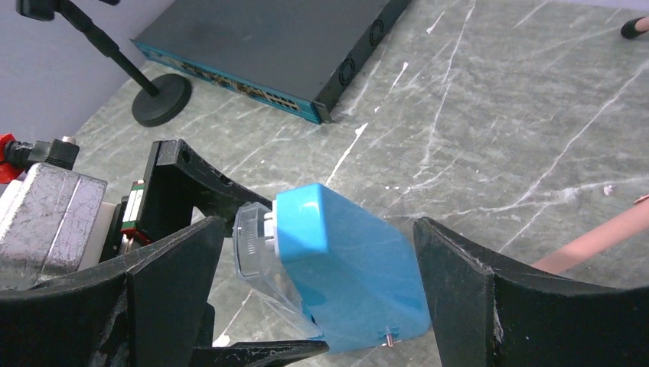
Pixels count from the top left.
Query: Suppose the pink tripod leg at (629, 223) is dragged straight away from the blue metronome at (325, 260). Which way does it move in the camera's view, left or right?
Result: right
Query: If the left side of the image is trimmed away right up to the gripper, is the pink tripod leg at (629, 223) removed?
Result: no
